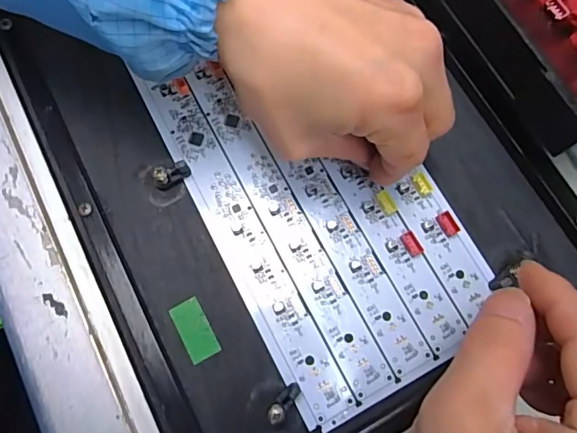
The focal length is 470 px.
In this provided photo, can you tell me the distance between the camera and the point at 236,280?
244 millimetres

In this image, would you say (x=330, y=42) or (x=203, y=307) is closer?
(x=330, y=42)

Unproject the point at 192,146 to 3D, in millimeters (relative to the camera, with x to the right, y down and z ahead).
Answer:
(-54, -39, 262)

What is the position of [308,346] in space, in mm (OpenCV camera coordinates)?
(10, 64, 237)

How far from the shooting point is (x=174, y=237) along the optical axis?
9.84 inches

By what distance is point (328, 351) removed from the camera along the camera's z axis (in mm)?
237

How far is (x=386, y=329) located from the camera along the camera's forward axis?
239 millimetres

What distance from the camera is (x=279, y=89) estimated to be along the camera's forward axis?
17.6 centimetres

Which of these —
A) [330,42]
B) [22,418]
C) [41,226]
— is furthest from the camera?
[22,418]

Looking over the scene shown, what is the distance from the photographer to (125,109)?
0.27 meters

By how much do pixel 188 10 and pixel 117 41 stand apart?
30mm

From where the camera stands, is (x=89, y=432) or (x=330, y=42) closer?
(x=330, y=42)

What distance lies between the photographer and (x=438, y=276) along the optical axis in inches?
9.67

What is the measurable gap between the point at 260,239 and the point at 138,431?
0.11 m

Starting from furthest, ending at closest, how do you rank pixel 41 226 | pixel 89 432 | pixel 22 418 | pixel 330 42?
pixel 22 418, pixel 41 226, pixel 89 432, pixel 330 42

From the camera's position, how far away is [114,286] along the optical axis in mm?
234

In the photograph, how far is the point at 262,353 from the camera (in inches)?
9.32

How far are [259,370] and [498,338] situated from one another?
0.12 meters

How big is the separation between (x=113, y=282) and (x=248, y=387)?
84mm

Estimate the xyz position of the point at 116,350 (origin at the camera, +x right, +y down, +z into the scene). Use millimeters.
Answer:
(-85, 66, 235)

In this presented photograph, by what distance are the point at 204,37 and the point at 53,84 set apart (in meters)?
0.14

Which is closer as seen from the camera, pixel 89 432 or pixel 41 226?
pixel 89 432

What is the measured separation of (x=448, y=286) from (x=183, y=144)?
0.16 metres
